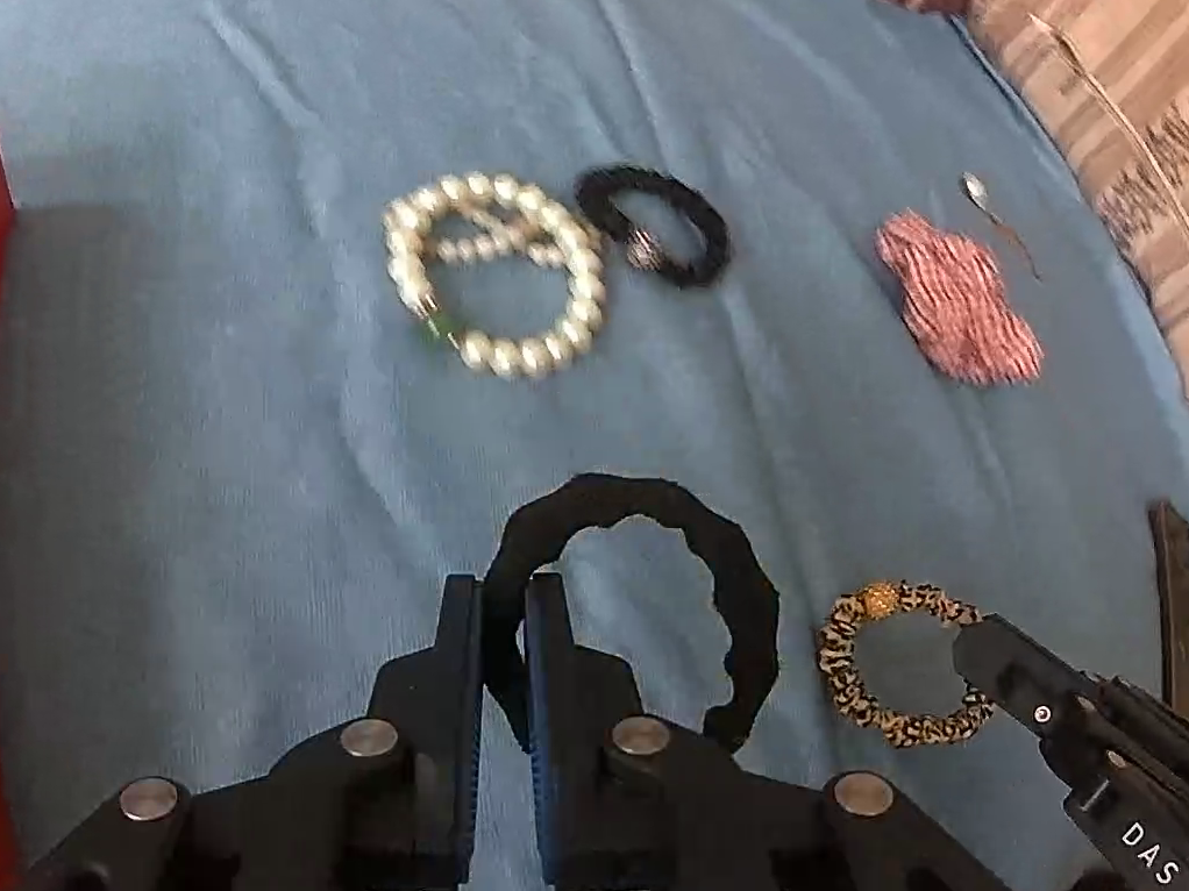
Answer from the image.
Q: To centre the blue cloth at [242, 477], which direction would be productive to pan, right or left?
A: left
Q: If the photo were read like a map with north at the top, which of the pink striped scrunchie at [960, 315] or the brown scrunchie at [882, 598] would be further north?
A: the pink striped scrunchie
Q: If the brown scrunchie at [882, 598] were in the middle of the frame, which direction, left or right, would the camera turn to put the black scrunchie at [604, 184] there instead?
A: left
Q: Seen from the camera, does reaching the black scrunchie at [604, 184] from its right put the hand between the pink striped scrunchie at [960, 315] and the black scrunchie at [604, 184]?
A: yes
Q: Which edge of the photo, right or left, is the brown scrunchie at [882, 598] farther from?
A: left
